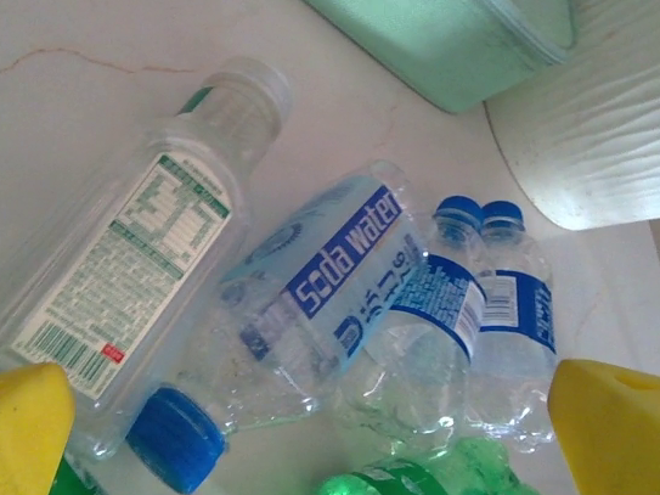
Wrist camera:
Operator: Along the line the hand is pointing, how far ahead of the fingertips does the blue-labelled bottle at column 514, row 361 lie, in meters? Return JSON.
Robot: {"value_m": 0.122}
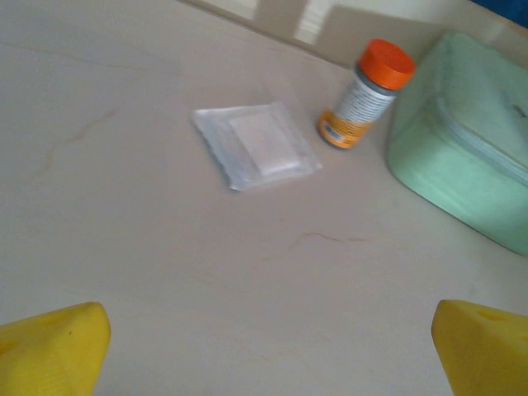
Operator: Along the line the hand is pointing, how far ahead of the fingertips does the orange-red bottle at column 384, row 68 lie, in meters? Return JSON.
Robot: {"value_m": 0.244}
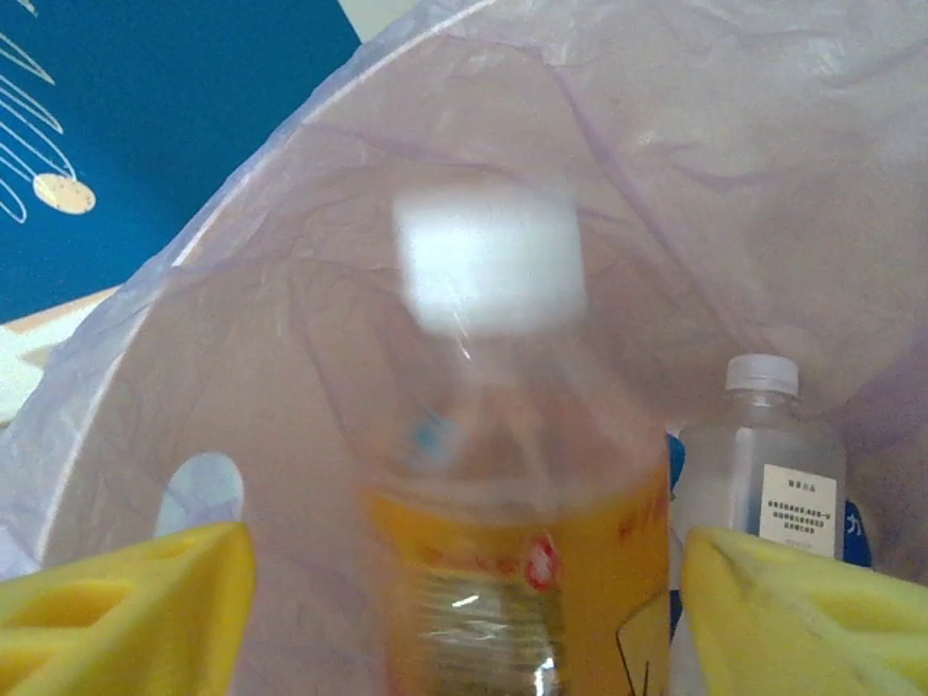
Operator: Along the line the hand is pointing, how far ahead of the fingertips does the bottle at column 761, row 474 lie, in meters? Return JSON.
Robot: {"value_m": 0.111}
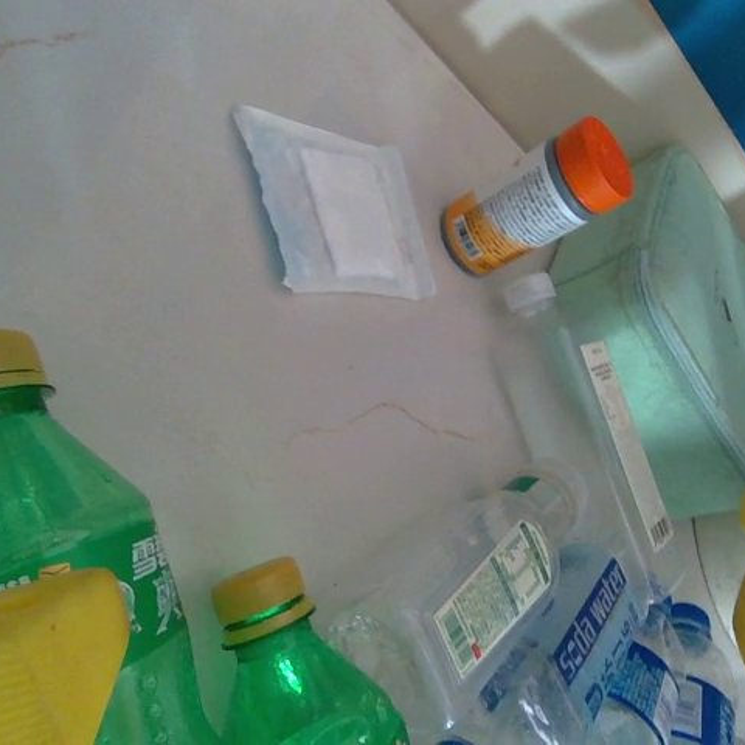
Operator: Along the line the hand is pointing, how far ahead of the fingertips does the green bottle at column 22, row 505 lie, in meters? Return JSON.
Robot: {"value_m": 0.046}
